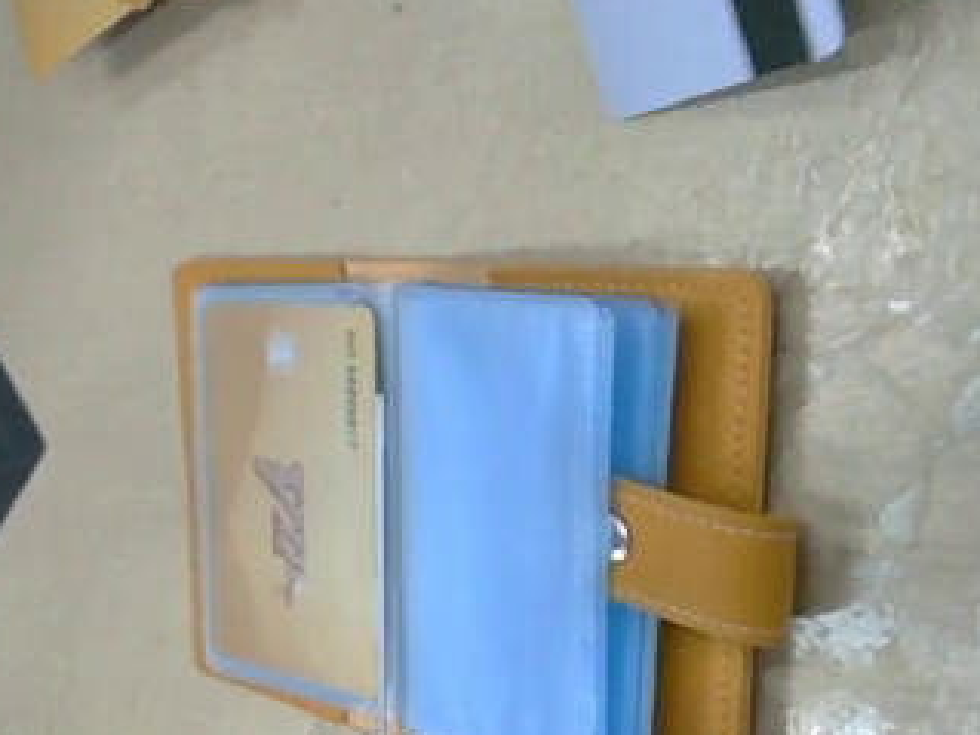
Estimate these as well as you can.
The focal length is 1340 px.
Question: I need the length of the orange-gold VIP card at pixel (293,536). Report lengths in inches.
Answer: 4 in.

